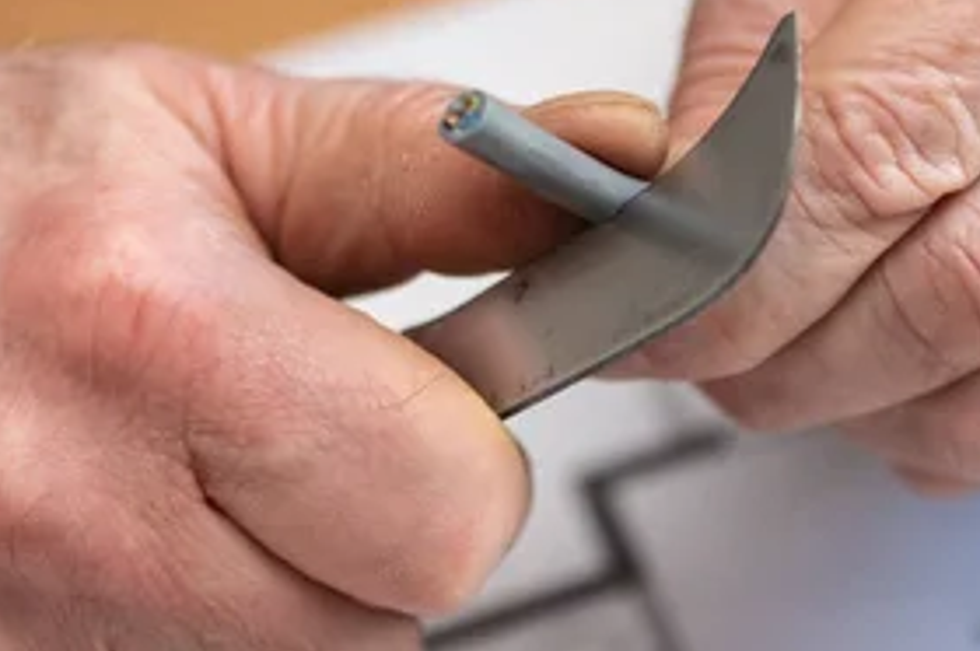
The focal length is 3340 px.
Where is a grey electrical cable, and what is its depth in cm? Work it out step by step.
Pixel: (537, 159)
Edges: (446, 110), (628, 204)
Apparent span = √((628 - 446)² + (204 - 110)²) = 205 px
Real span ≈ 1.7 cm
Distance = focal length · real span / apparent span = 3340 · 1.7 / 205 = 27.7 cm
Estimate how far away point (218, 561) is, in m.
0.298
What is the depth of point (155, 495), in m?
0.296
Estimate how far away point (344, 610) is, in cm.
30.5
